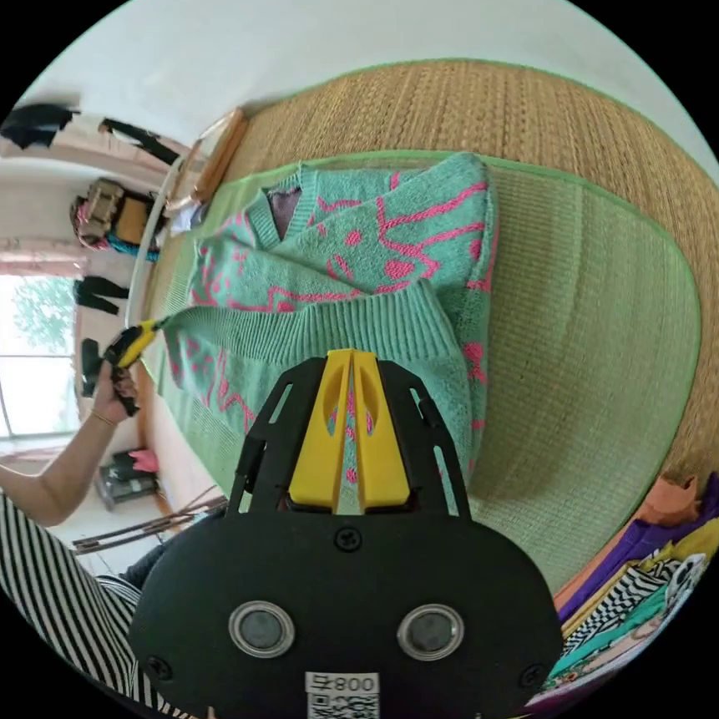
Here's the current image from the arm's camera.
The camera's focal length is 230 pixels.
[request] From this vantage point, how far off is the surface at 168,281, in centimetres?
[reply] 63.6 centimeters
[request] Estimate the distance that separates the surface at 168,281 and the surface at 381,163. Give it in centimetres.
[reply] 80.2 centimeters
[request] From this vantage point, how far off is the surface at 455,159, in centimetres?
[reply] 17.5 centimeters
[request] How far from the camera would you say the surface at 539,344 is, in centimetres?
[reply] 18.7 centimeters
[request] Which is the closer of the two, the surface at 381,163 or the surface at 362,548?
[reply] the surface at 362,548
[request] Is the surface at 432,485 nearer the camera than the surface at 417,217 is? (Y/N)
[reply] Y
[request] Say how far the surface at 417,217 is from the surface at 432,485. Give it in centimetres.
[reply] 25.3 centimeters
